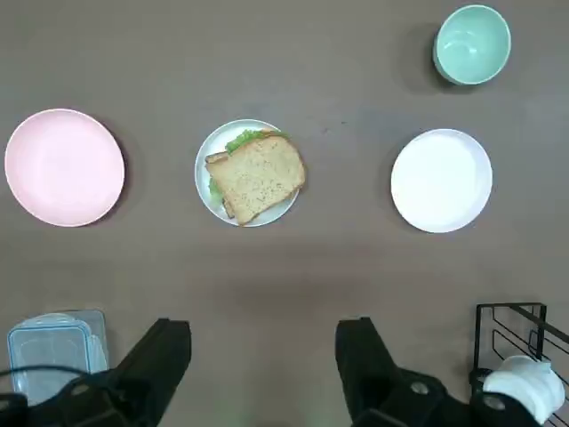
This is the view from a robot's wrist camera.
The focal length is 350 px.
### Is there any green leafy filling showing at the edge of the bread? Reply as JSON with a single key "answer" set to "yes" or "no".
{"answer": "yes"}

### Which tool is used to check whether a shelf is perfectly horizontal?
A spirit level

### Estimate how far from the lens the pink plate near x=65, y=165 is. (in inches) No need to be exact. Write numbers in words.
Twenty-four inches

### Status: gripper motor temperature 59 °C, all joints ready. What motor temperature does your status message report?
59 °C

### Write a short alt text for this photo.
Sandwich and dishes on a grey table, seen from above

### How far off is the white plate near x=442, y=181 from whoever took this picture, in inches? No need to be exact. Write numbers in words.
Twenty-four inches

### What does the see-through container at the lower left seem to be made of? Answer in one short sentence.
It seems to be made of clear plastic.

